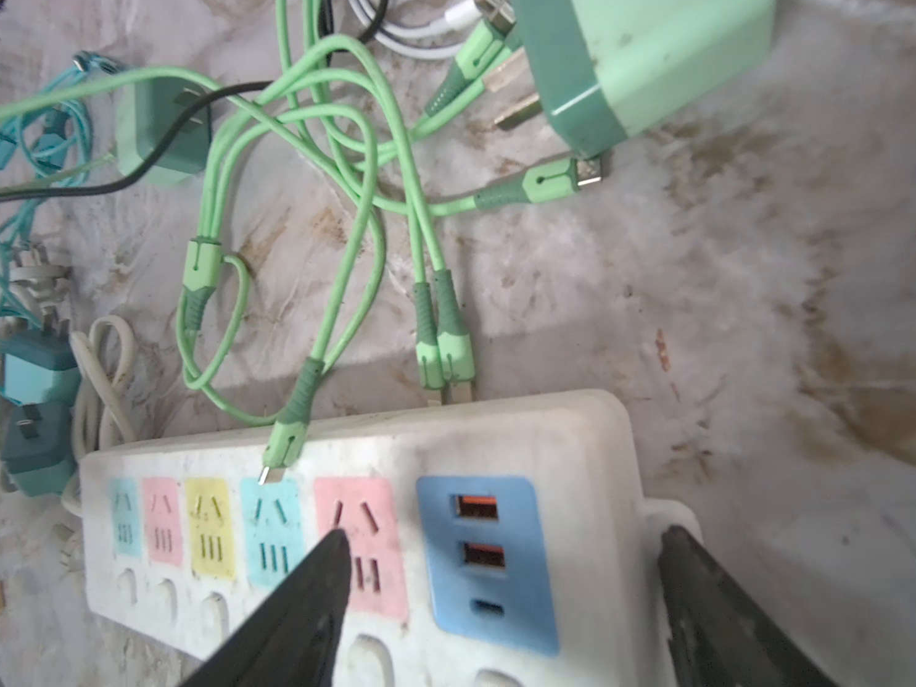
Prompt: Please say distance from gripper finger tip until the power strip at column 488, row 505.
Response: 1.2 centimeters

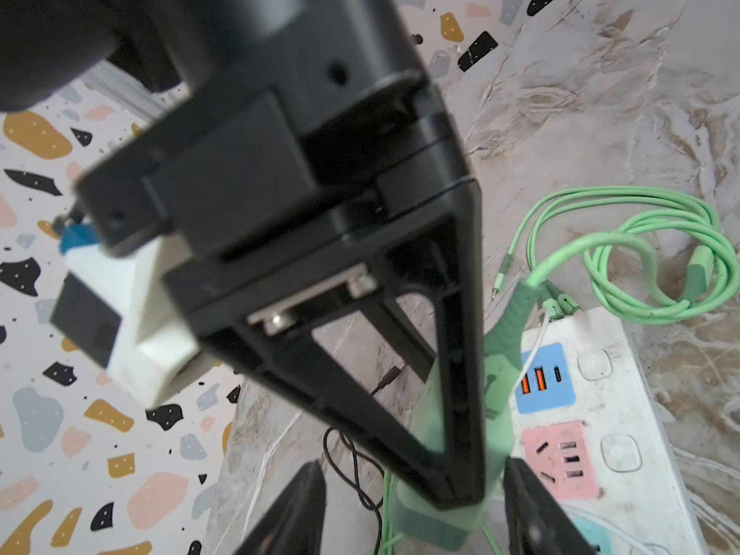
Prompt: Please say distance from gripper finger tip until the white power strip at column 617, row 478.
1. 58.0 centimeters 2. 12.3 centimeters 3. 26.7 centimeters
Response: 2. 12.3 centimeters

